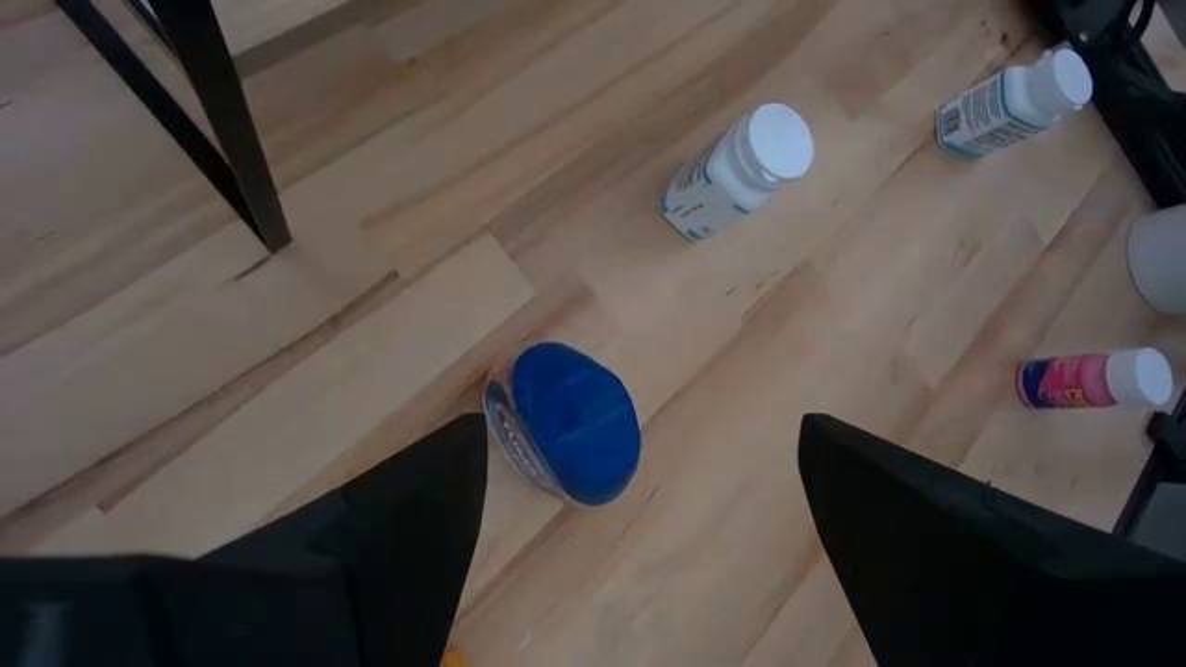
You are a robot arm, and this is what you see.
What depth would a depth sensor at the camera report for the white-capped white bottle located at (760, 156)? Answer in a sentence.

The white-capped white bottle located at (760, 156) lies at roughly 28.4 centimetres from the camera.

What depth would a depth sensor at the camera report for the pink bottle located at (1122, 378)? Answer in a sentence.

The pink bottle located at (1122, 378) lies at roughly 38.9 centimetres from the camera.

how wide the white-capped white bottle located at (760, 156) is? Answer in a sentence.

The white-capped white bottle located at (760, 156) has a width of 4.0 centimetres.

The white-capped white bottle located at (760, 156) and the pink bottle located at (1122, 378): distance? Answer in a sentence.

A string stretched from the white-capped white bottle located at (760, 156) to the pink bottle located at (1122, 378) would measure 30.8 centimetres.

